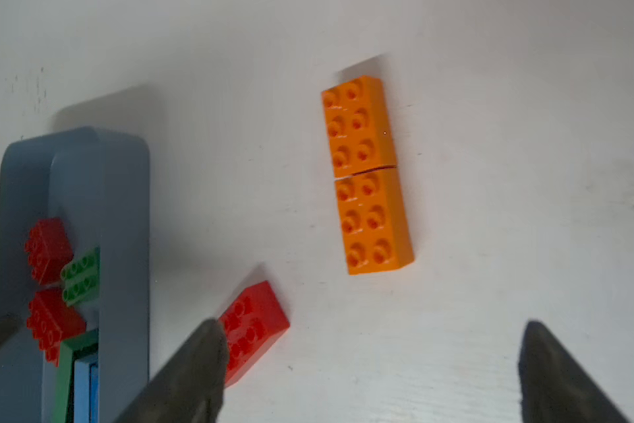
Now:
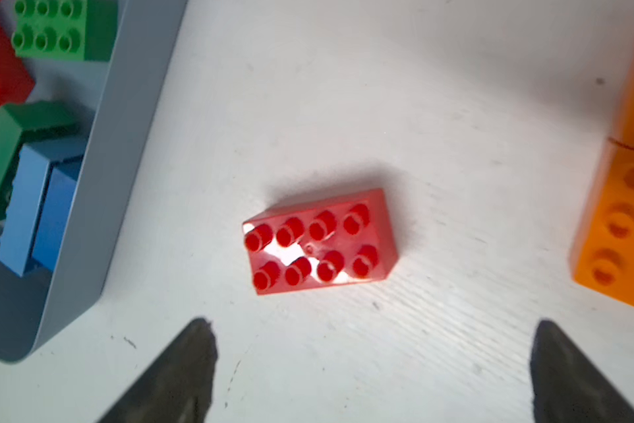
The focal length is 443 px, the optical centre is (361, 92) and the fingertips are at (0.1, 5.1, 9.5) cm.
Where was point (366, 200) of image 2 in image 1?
[247, 288]
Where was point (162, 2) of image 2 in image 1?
[128, 230]
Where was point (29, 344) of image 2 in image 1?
out of view
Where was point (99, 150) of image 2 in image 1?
[109, 338]
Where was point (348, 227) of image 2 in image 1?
[245, 310]
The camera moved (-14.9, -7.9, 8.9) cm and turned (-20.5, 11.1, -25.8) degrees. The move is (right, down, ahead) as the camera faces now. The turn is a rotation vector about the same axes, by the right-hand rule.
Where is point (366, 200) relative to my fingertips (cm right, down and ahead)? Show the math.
Same point in image 1: (247, 288)
Lens distortion: small
Corrected for the turn = (247, 288) rotated by (20.5, -11.1, 25.8) degrees = (121, 44)
Disparity in x = 121 - 366 = -245 px
Pixels from centre = 121 - 361 = -240 px
Depth = (focal length * move right - pixels from centre * move ahead) / disparity = (443 * (-14.9) - (-240) * 8.9) / (-245) = (-6600.7 - (-2136)) / (-245) = -4464.7 / (-245) = 18.2 cm
Right of the camera: about 0.2 cm
Down from the camera: about 4.1 cm
Offset = (right, down, depth) - fingertips = (0.2, 4.1, 18.2) - (0.1, 5.1, 9.5) = (0.1, -1.0, 8.7) cm
If I closed now, would that point be between the fingertips? no
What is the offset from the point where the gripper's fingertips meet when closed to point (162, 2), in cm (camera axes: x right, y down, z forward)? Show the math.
Same point in image 1: (128, 230)
Lens distortion: small
Corrected for the turn = (128, 230) rotated by (20.5, -11.1, 25.8) degrees = (1, -71)
Disparity in x = 1 - 162 = -161 px
Pixels from centre = 1 - 361 = -360 px
Depth = (focal length * move right - pixels from centre * move ahead) / disparity = (443 * (-14.9) - (-360) * 8.9) / (-161) = (-6600.7 - (-3204)) / (-161) = -3396.7 / (-161) = 21.1 cm
Right of the camera: about -9.5 cm
Down from the camera: about -4.0 cm
Offset = (right, down, depth) - fingertips = (-9.5, -4.0, 21.1) - (0.1, 5.1, 9.5) = (-9.6, -9.1, 11.6) cm
If I closed now, would that point be between the fingertips? no
